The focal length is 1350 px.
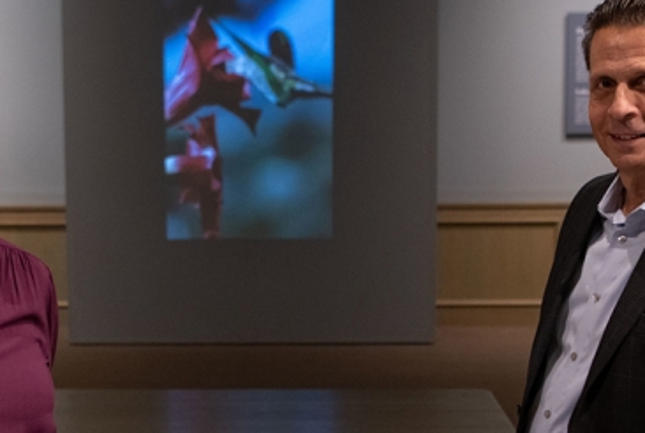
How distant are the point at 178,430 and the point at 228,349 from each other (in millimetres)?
4752

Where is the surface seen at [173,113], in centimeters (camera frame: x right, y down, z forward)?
(-109, -75, 987)

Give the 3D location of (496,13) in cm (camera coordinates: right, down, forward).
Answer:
(131, -153, 1034)

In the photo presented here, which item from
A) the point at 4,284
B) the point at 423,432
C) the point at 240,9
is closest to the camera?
the point at 4,284

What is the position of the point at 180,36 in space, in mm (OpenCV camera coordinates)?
(-1032, -1310, 9816)

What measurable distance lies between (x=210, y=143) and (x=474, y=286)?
7.83ft

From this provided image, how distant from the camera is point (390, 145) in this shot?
9.93m

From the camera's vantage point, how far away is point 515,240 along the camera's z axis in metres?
10.5

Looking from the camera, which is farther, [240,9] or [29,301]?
[240,9]

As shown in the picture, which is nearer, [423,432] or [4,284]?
[4,284]

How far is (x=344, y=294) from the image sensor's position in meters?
10.0

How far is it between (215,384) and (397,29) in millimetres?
2997

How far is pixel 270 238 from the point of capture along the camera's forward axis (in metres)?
10.0

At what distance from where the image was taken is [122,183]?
9872 mm

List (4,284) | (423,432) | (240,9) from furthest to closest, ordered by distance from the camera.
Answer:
(240,9)
(423,432)
(4,284)

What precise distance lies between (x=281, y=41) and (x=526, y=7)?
1921mm

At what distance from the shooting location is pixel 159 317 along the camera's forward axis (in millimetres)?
9989

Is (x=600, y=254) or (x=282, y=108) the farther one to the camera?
(x=282, y=108)

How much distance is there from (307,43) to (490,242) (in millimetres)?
2140

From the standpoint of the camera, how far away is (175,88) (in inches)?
388

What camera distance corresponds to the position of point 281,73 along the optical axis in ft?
32.4

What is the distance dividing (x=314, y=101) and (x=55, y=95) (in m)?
2.03

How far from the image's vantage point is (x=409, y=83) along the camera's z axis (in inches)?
390
